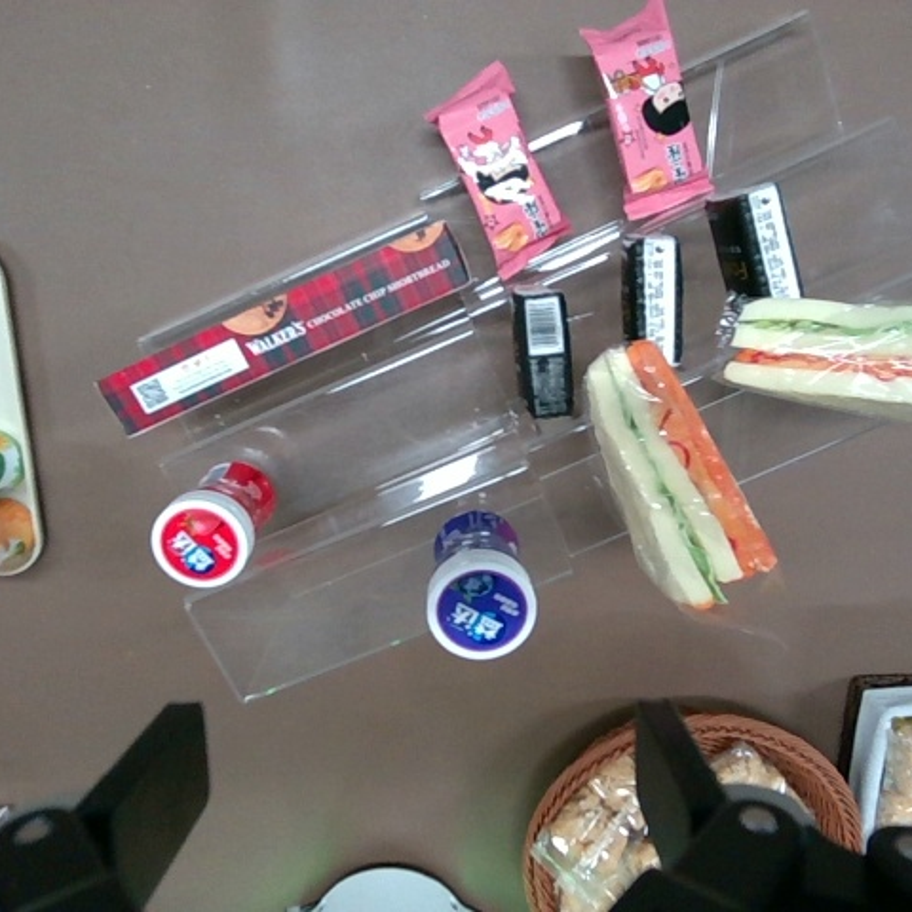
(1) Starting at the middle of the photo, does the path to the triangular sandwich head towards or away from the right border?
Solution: towards
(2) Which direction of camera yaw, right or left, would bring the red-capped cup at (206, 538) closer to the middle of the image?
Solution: left
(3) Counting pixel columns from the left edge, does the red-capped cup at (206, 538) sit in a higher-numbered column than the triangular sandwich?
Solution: no
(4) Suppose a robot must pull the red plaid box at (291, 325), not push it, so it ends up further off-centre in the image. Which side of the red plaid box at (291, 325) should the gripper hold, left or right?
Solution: left
